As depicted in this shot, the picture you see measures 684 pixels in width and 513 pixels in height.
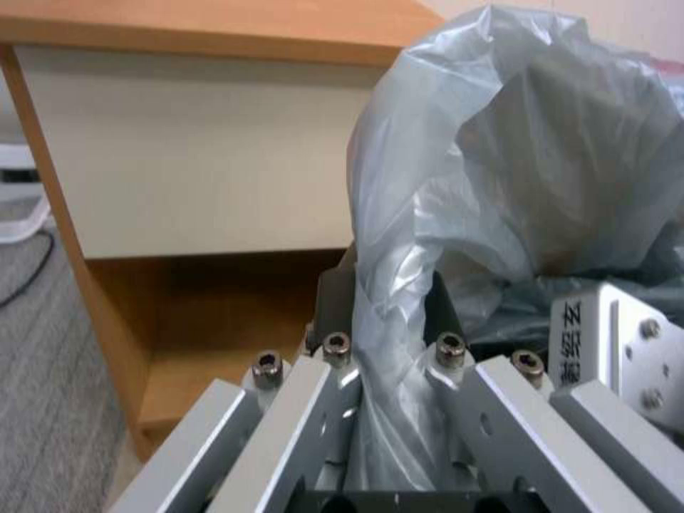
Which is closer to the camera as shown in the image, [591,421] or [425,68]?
[591,421]

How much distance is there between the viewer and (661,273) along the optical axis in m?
0.165

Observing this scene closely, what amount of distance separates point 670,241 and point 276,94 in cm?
26.2

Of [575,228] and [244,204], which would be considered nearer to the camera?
[575,228]

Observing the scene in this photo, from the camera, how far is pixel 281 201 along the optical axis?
0.339m

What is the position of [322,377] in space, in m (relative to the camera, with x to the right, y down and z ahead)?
(-0.005, 0.022, 0.084)

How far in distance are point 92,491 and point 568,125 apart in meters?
0.596

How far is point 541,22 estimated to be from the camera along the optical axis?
0.375ft

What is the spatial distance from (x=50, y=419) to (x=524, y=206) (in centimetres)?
65.8

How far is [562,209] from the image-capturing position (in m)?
0.153

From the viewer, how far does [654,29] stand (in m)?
0.693

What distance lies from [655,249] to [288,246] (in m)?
0.288

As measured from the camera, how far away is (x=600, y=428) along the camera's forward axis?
0.071 meters

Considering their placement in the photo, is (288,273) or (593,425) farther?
(288,273)

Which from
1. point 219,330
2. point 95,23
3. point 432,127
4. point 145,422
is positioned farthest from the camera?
point 219,330

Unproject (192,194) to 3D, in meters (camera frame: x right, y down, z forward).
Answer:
(-0.137, -0.042, 0.318)

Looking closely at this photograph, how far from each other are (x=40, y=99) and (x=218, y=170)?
132 mm

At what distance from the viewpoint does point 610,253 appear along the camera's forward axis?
0.166m

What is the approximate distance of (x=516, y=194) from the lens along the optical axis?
0.487ft

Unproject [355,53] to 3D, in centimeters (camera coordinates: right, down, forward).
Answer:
(1.1, -11.9, 27.1)

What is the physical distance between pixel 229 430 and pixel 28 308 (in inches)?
30.86

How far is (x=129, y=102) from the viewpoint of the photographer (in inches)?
10.67

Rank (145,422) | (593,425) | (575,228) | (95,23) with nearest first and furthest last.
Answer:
(593,425) → (575,228) → (95,23) → (145,422)
